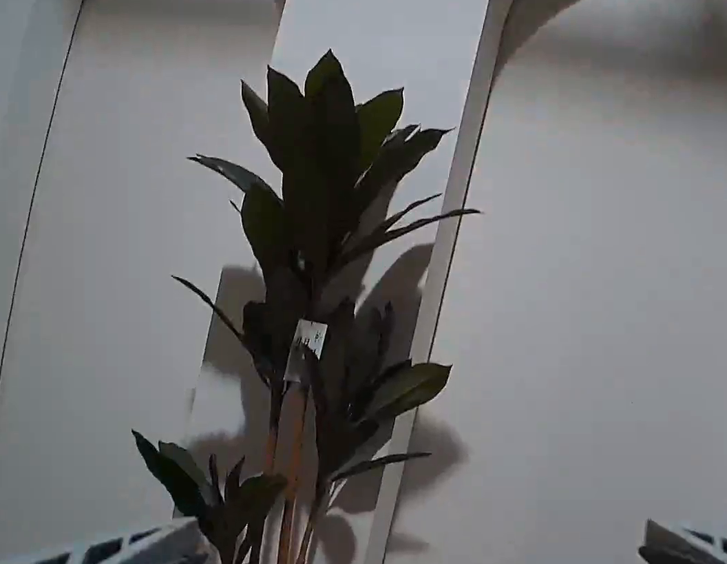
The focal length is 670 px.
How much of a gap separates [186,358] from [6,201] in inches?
28.31

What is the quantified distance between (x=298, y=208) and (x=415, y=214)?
331 millimetres

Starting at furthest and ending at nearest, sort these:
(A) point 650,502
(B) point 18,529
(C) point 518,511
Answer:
(B) point 18,529 → (C) point 518,511 → (A) point 650,502

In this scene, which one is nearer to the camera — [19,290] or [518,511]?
[518,511]

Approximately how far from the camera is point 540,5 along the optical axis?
163.7 cm

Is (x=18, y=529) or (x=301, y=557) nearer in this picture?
(x=301, y=557)

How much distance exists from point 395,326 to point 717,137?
34.20 inches

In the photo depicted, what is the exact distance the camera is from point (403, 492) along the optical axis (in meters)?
1.634

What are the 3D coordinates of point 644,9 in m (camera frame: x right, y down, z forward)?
(0.669, -0.669, 1.556)

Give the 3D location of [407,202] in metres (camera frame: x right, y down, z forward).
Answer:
(0.094, -0.181, 1.487)

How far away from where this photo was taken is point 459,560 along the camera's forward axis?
5.150ft

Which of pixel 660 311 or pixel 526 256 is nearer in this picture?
pixel 660 311

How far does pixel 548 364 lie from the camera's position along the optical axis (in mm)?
1547

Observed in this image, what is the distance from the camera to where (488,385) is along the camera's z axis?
1589mm

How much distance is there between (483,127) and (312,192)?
624 mm

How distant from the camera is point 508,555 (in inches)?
60.24

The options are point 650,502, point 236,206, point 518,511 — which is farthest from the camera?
point 236,206

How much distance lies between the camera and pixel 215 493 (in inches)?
53.92

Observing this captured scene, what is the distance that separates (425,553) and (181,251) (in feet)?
3.363

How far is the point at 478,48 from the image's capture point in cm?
148.7

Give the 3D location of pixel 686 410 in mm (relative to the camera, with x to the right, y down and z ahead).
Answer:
(734, 286, 1431)

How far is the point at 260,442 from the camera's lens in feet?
5.047

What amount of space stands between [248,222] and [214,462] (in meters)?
0.545
